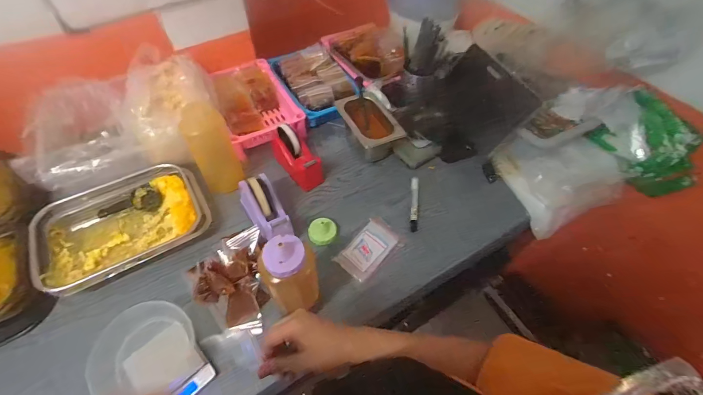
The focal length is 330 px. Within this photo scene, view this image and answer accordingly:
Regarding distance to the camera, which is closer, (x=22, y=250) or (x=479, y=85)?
(x=22, y=250)

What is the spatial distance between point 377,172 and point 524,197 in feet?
1.134

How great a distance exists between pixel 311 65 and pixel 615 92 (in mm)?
762

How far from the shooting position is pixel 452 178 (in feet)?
2.727

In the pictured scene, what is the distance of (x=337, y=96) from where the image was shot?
3.209ft

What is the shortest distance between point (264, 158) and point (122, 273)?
0.420 metres

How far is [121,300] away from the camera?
26.07 inches

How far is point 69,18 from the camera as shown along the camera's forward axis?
26.41 inches

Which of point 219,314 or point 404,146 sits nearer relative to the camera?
point 219,314

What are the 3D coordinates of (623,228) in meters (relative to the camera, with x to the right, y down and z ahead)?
(0.719, 0.083, 0.861)

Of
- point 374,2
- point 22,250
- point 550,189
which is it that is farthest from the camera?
point 374,2

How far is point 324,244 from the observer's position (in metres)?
0.694

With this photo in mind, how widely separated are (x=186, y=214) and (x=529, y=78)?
3.019 feet

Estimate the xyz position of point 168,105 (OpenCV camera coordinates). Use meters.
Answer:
(-0.456, -0.229, 0.811)

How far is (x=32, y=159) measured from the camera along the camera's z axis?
668 mm

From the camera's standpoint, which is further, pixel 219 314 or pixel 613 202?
pixel 613 202

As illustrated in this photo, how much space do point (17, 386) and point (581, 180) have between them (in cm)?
123.1

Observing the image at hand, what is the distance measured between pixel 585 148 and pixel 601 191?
0.391 ft

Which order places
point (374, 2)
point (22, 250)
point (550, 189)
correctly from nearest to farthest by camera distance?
1. point (22, 250)
2. point (550, 189)
3. point (374, 2)

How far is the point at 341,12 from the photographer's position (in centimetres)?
104.7

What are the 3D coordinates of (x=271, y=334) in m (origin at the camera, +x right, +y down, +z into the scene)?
(-0.095, 0.161, 0.384)

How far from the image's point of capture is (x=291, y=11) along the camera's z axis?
1036 mm

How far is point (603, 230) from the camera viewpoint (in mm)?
896
